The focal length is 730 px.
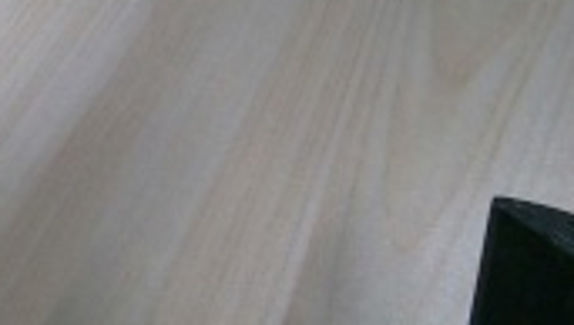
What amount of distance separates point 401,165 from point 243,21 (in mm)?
48

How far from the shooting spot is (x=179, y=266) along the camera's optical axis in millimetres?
137

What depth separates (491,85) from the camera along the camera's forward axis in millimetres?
175

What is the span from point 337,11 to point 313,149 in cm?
3.8

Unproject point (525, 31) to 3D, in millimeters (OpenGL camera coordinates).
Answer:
(53, 30, -185)

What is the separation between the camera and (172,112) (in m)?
0.154

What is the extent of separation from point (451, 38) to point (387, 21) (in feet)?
0.049

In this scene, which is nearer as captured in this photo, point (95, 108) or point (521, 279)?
point (521, 279)

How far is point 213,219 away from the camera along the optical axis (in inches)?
5.67

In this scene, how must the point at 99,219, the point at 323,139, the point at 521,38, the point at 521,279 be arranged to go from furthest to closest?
the point at 521,38 > the point at 323,139 > the point at 99,219 > the point at 521,279

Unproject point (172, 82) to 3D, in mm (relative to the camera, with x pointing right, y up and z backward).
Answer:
(-25, 18, -158)

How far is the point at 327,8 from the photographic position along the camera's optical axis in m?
0.177

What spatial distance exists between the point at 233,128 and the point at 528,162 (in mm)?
62

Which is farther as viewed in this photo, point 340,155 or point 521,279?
point 340,155

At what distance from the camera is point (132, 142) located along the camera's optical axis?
14.8 cm

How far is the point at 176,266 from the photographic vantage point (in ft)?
0.450

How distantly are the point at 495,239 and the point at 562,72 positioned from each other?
3.70 inches

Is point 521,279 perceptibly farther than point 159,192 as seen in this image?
No

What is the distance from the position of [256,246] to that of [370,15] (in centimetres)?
6.6

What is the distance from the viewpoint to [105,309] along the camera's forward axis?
130 mm

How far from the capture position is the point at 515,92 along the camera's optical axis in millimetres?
175

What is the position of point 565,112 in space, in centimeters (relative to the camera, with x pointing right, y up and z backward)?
(5.9, 1.1, -17.5)

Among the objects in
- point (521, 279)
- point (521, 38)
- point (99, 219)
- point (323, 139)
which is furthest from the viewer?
point (521, 38)
